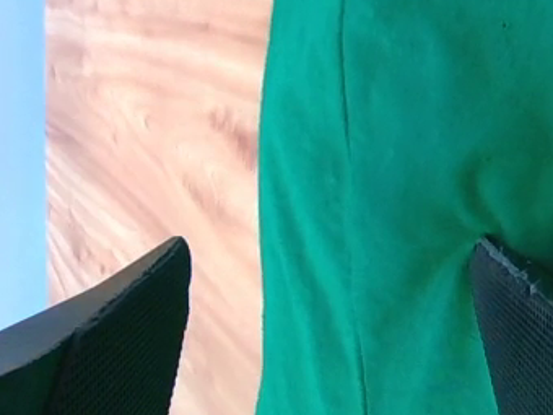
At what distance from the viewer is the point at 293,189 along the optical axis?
0.195 m

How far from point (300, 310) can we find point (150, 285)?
0.085 meters

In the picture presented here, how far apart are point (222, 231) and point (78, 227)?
25.2cm

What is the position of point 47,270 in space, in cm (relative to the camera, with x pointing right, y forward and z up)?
(-20.9, 60.7, -5.8)

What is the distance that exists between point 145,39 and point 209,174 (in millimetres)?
101

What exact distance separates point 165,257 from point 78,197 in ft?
1.232

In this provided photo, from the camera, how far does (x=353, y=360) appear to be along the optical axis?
177 millimetres

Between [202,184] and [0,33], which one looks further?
[0,33]

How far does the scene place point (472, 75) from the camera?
0.130 metres

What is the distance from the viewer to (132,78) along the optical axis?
361 millimetres

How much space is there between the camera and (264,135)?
211mm

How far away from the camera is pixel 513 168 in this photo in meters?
0.126

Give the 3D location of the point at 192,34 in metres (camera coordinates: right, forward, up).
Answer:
(-0.037, 0.285, 0.078)

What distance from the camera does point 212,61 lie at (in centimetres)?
27.0

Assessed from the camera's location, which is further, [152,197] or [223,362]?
[152,197]

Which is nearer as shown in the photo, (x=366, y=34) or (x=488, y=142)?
(x=488, y=142)

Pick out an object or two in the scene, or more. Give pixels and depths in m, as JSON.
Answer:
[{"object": "green cloth", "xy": [475, 106], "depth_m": 0.130}]

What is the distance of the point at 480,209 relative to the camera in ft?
0.443
